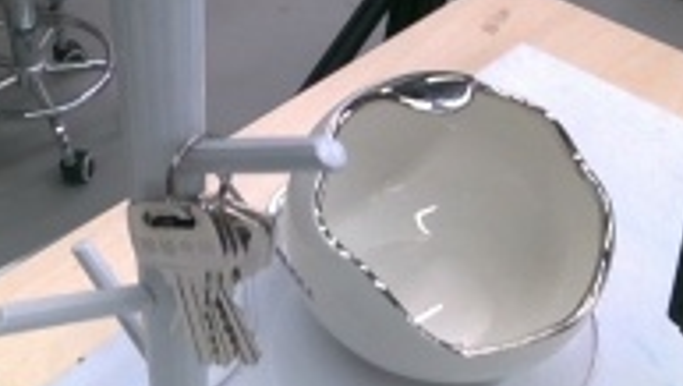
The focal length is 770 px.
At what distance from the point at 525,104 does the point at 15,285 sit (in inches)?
10.61

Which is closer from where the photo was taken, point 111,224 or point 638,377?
point 638,377

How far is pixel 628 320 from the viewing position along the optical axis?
41.0 centimetres

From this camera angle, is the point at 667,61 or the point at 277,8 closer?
the point at 667,61

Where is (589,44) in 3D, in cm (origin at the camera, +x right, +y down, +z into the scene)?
(19.0, -11.8, 62.5)

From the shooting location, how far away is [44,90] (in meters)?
1.272

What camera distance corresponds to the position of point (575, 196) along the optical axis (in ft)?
1.145

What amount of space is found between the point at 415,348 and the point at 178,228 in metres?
0.147

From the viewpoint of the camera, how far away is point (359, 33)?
138.3 cm

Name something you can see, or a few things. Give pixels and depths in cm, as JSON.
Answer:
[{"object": "stand", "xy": [164, 146], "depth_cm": 17.2}, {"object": "bowl", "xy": [461, 228], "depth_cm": 37.7}]

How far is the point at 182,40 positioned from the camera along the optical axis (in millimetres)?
157

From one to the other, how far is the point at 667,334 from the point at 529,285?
9.5cm

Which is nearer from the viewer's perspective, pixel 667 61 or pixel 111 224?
pixel 111 224

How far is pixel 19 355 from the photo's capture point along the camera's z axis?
13.98 inches

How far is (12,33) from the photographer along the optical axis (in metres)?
1.252

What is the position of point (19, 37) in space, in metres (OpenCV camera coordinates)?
(-0.561, -0.270, 1.259)

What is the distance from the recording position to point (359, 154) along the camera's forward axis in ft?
1.112

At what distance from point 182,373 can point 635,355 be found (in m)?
0.241
